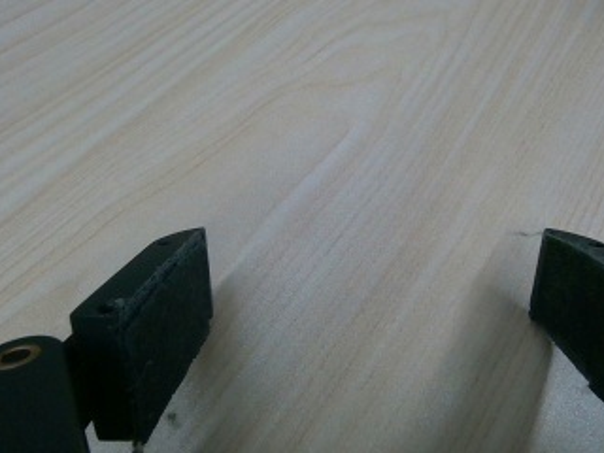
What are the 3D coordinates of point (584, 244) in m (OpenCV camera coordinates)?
(0.055, 0.004, 0.075)

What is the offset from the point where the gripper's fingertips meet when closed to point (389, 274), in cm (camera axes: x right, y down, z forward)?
(0.4, 0.5, -0.6)

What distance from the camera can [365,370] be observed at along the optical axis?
0.313 ft

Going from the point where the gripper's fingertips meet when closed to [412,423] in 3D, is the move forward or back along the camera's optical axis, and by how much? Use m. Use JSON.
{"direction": "back", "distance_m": 0.023}

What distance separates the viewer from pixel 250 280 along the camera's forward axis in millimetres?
108

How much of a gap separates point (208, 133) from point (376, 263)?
68 millimetres

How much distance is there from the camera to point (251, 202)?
0.120m

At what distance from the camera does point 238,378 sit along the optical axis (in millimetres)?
97

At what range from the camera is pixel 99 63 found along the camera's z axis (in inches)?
6.00

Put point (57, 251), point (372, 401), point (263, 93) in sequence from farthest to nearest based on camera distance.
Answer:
1. point (263, 93)
2. point (57, 251)
3. point (372, 401)

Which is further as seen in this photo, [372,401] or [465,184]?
[465,184]

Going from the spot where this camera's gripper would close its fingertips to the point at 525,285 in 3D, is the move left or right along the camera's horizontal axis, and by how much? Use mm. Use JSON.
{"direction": "right", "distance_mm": 39}

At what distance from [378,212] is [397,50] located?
0.228 feet

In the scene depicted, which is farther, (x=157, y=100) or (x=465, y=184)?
(x=157, y=100)

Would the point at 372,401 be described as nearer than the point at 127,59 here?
Yes

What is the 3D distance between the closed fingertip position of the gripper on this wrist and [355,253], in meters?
0.005

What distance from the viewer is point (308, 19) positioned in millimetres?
158

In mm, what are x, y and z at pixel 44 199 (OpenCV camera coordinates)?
(-75, -8, 125)

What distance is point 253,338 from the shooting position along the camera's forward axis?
101mm

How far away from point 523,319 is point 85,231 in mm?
119

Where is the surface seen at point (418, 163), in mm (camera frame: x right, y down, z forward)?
(36, -19, 122)

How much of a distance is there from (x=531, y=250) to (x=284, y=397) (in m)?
0.075

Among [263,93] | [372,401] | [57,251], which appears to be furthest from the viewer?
[263,93]

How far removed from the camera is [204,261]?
8.8 cm

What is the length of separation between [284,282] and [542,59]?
0.123m

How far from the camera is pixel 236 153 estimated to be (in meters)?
0.128
